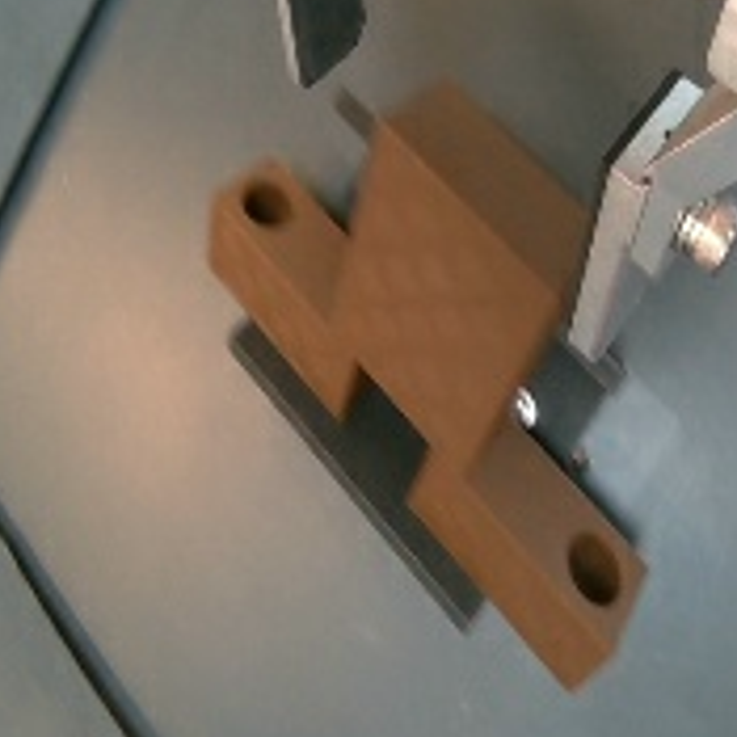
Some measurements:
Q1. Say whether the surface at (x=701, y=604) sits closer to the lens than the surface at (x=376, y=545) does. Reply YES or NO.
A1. YES

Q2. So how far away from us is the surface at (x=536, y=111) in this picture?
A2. 24.9 cm

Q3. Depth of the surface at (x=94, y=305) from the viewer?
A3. 32.4 cm

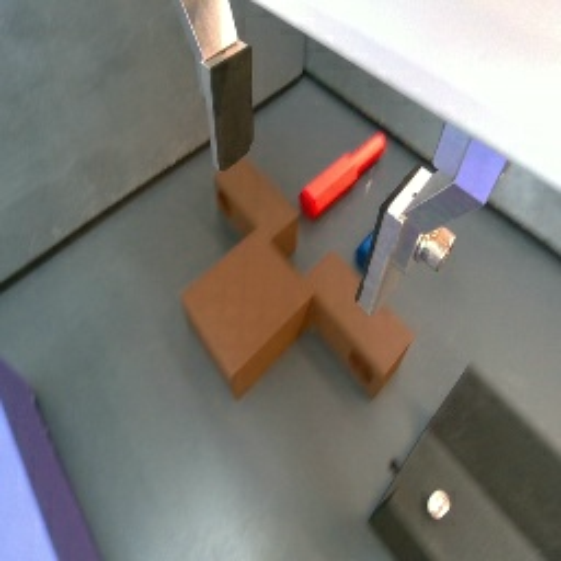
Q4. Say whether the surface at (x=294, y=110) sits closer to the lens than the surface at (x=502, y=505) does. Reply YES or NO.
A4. NO

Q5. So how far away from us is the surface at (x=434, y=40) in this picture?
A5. 6.3 cm

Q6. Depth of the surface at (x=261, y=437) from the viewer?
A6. 21.9 cm

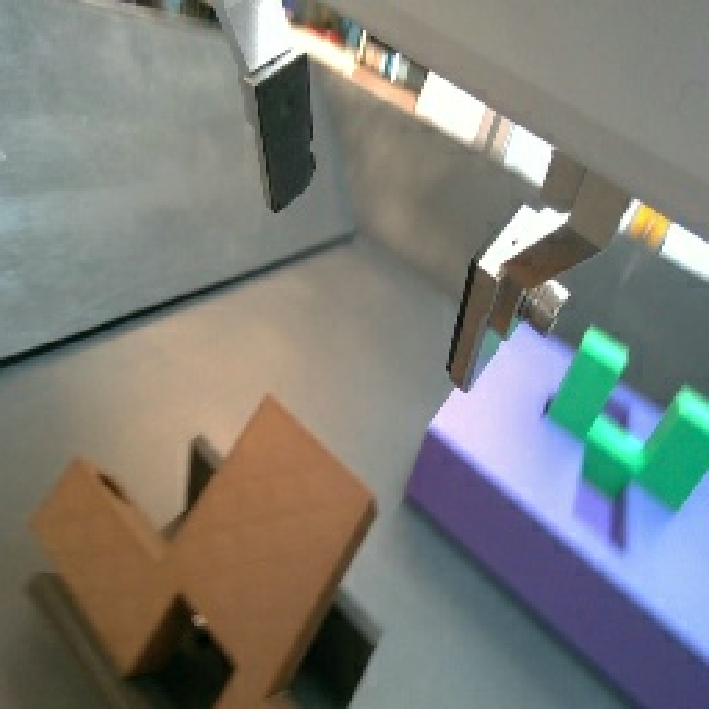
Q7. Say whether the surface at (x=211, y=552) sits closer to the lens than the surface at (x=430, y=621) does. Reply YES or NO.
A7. YES

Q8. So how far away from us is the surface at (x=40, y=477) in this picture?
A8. 24.1 cm

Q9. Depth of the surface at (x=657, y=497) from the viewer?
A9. 31.6 cm

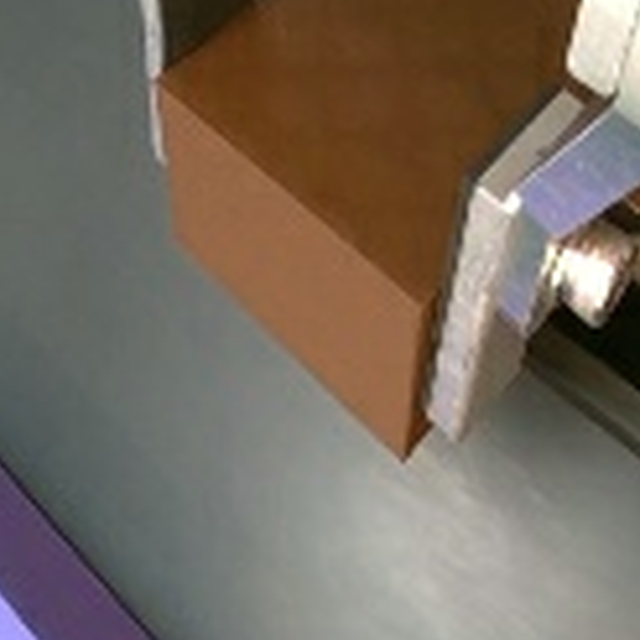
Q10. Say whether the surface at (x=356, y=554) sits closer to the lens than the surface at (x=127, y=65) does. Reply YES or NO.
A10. YES

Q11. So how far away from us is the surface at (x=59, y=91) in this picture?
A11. 30.6 cm

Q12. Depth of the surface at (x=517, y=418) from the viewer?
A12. 23.4 cm

